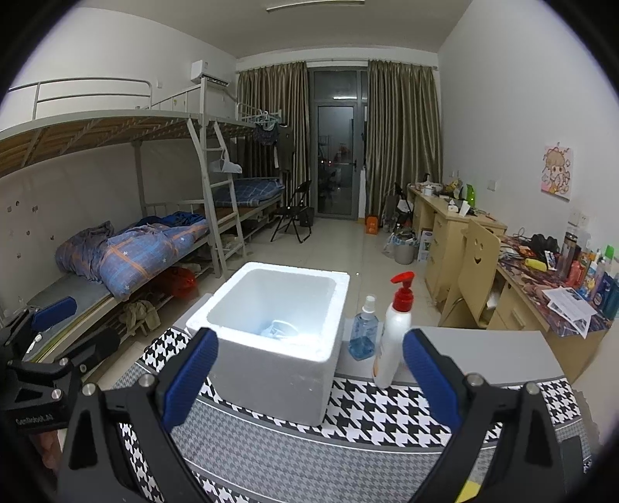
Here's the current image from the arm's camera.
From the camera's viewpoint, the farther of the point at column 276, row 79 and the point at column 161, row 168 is the point at column 276, row 79.
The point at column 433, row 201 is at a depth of 2.05 m.
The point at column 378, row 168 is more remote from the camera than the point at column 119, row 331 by 2.06 m.
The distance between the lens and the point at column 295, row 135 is 3.37 m.
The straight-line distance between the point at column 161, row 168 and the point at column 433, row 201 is 3.01 m.
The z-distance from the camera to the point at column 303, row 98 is 3.09 m.
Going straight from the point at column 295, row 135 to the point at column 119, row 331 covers 3.49 m.
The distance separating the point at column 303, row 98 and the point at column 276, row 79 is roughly 0.63 m.
